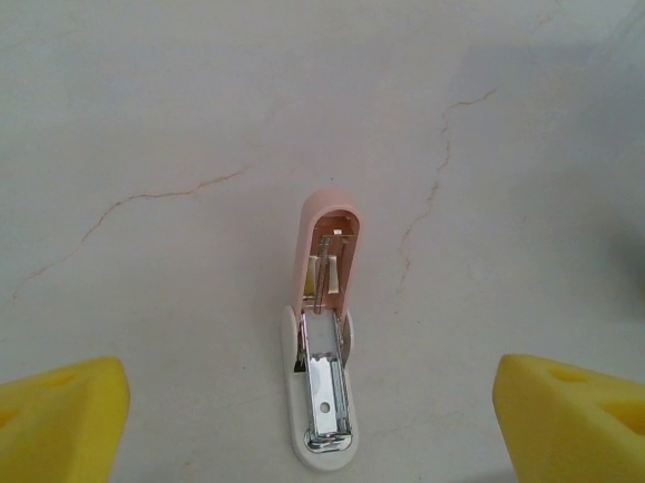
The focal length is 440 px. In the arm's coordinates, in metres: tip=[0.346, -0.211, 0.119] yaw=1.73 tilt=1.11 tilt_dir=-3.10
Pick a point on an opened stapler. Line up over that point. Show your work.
Opened stapler: pixel (322, 366)
Where the gripper would land: (253, 455)
Gap right in the image ~ 0.024 m
Gap up in the image ~ 0.032 m
Image right, in the arm's axes = (cos(yaw), sin(yaw)) = (cos(1.73), sin(1.73)) = (-0.159, 0.987)
Image up, in the arm's axes = (-sin(yaw), cos(yaw)) = (-0.987, -0.159)
Move = gap right * image right + gap up * image up = 0.024 * (-0.159, 0.987) + 0.032 * (-0.987, -0.159) = (-0.035, 0.019) m
Target = tip + move = (0.346, -0.211) + (-0.035, 0.019) = (0.311, -0.192) m
Distance to move = sqrt((-0.035)**2 + 0.019**2) = 0.040 m
Lined up before the move (within 0.02 m)? 0.040 >= 0.02, so no
